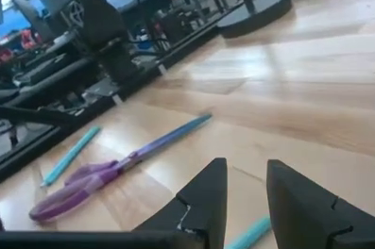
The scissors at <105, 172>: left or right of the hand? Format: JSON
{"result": "left"}

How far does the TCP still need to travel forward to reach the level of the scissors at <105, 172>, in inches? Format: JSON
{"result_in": 6.9}

